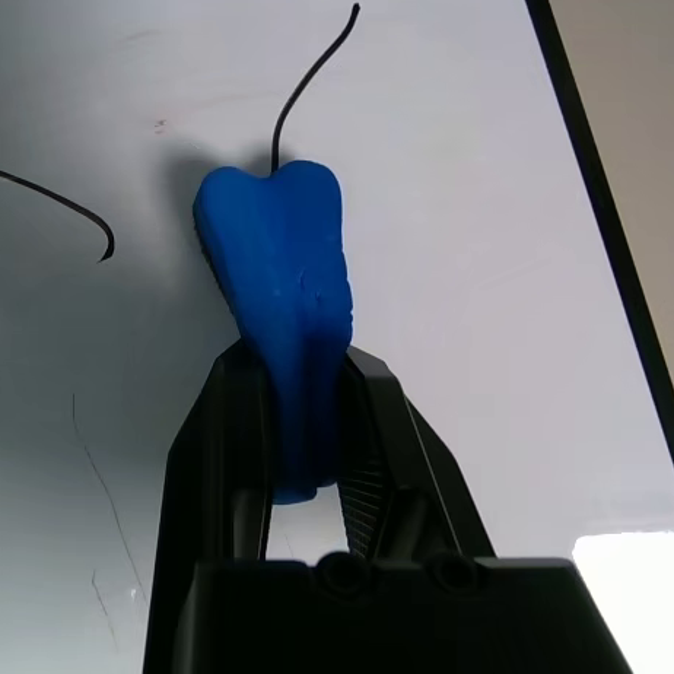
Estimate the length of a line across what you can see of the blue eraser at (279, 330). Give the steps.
Physical span ≈ 6.9 cm
Edges: (264, 179), (298, 501)
Span in pixels = √((298 - 264)² + (501 - 179)²) = 324 px
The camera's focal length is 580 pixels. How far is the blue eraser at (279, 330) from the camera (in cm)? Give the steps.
Depth = focal length × physical span / span in pixels = 580 × 6.9 / 324 = 12.4 cm
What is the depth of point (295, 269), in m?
0.122
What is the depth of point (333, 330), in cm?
12.2
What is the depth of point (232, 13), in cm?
17.0
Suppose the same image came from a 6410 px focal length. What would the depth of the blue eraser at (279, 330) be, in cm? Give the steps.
Depth = focal length × physical span / span in pixels = 6410 × 6.9 / 324 = 136.5 cm
